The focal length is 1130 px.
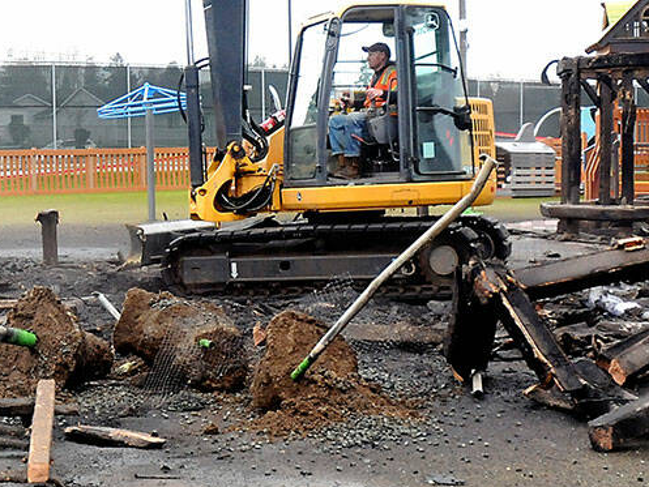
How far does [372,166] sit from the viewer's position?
1087 centimetres

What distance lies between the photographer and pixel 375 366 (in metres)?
7.33

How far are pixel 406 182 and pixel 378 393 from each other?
456cm

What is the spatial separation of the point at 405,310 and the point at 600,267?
11.2ft

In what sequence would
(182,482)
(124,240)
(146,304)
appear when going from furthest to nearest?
(124,240)
(146,304)
(182,482)

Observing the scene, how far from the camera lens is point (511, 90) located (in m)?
36.5

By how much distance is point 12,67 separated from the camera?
2800 cm

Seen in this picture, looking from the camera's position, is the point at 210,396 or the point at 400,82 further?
the point at 400,82

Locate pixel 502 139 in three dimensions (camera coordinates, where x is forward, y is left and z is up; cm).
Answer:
(2921, -443, 266)

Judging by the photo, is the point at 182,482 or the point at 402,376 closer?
the point at 182,482

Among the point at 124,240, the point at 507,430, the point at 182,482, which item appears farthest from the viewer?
the point at 124,240

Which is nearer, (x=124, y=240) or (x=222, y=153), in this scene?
(x=222, y=153)

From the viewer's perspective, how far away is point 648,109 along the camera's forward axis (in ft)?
67.3

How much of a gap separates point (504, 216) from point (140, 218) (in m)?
6.53

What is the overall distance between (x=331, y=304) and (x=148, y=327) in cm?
291

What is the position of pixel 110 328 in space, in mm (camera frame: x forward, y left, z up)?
(8308, 1591, -633)

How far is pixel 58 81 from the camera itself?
28.8 m

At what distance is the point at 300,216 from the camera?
38.5 ft

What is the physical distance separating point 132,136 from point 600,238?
17.4 metres

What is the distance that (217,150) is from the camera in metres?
11.2

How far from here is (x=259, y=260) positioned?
420 inches

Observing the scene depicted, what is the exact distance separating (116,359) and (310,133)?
13.8ft

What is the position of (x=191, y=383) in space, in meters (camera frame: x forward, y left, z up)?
(6.63, 0.78, -0.82)
